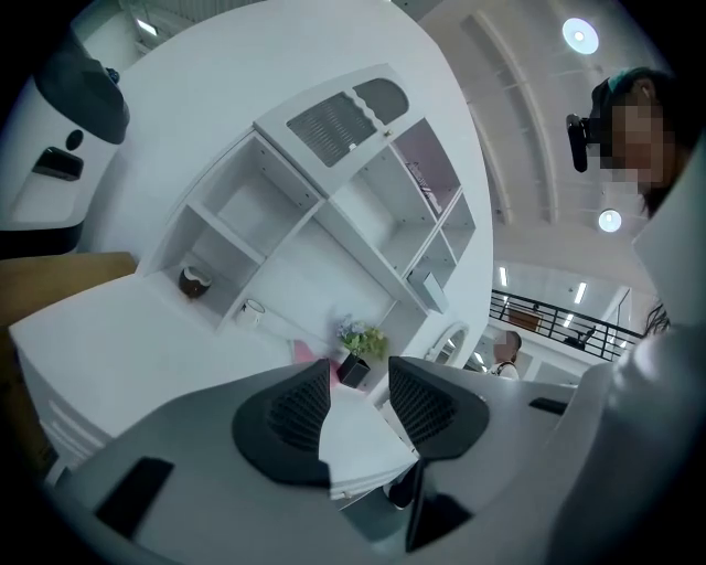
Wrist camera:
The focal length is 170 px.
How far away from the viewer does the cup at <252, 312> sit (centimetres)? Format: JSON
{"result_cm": 52.4}

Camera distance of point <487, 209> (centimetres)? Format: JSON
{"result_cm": 142.7}

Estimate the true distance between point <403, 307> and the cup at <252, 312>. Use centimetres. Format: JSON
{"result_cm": 75.2}

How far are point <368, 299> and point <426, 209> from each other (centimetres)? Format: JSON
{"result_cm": 53.5}

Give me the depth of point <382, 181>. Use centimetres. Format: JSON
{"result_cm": 68.2}

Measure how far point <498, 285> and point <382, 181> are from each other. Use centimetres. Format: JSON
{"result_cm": 661.5}

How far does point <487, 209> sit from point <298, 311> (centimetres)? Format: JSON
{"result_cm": 202.6}

